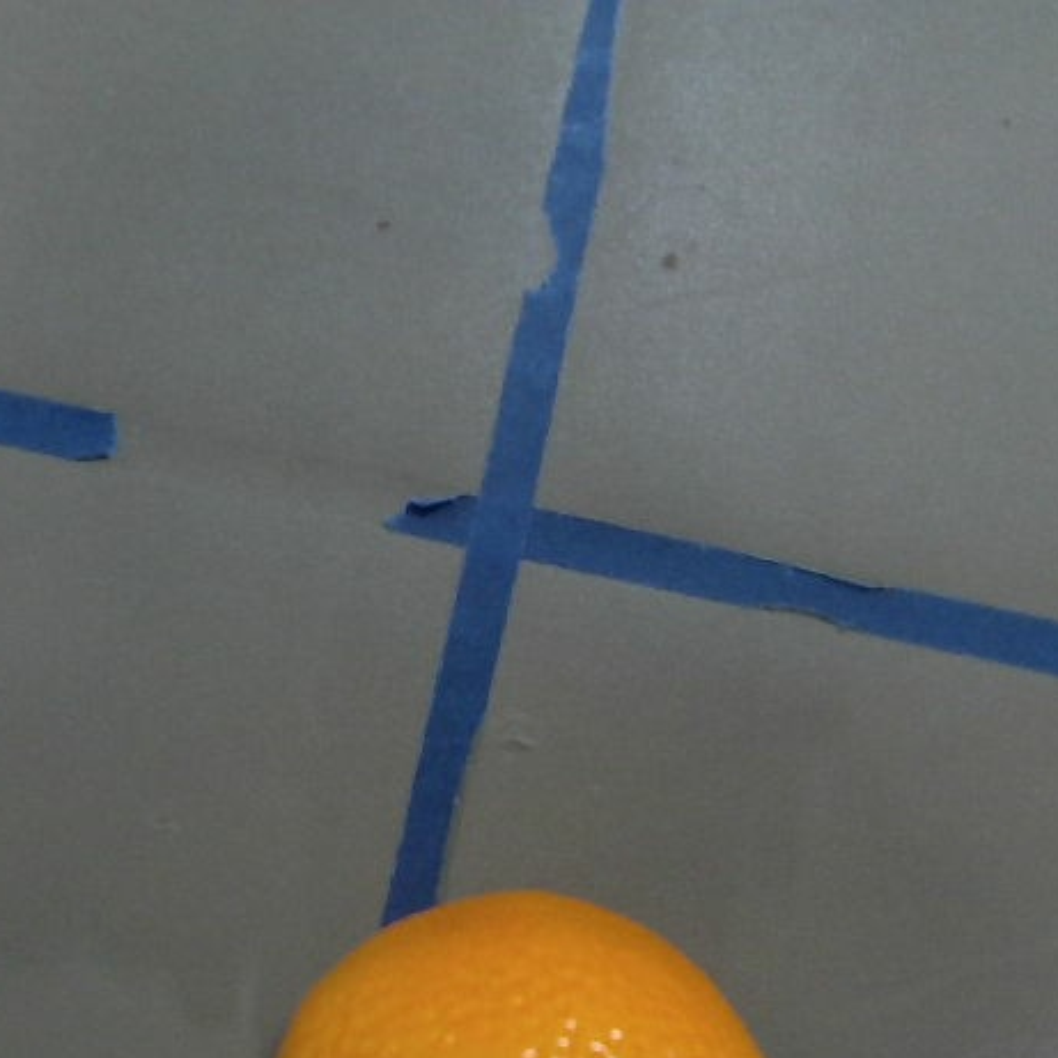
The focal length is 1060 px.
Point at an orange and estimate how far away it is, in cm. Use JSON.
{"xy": [517, 997], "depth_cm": 13.5}
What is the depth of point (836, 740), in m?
0.188
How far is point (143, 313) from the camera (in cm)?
19.6
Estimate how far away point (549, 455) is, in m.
0.194
